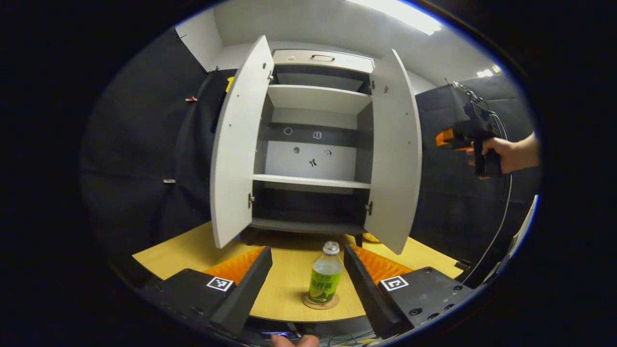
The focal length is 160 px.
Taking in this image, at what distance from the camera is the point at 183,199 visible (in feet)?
2.660

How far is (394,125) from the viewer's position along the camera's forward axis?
42.7cm

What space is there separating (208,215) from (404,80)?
1388 mm

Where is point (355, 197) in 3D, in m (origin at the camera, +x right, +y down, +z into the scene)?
(0.238, 0.125, 0.747)

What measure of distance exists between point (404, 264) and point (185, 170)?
137.0cm

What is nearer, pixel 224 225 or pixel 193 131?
pixel 224 225

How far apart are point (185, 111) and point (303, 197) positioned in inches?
43.82

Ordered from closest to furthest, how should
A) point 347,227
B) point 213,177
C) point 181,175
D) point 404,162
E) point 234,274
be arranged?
point 234,274, point 213,177, point 404,162, point 347,227, point 181,175

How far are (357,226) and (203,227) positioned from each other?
75.0 centimetres

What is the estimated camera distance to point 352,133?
0.852 metres

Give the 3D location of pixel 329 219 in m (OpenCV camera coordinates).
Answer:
(0.098, 0.232, 0.687)

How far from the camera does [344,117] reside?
0.849m

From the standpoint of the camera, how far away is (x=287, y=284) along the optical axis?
34.8 cm

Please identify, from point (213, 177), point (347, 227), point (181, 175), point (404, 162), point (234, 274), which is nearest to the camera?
point (234, 274)

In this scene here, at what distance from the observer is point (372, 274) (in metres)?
0.082

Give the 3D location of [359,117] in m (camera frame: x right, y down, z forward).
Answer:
(0.297, -0.383, 0.800)

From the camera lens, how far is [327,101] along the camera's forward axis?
70.9 cm

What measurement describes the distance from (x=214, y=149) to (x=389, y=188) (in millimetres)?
509

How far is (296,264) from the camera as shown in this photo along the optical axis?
466 mm

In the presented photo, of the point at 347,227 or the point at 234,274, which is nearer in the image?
the point at 234,274

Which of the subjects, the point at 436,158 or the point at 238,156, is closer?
the point at 238,156

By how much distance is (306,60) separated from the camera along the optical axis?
1.763ft

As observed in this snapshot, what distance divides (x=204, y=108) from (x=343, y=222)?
1.266 meters
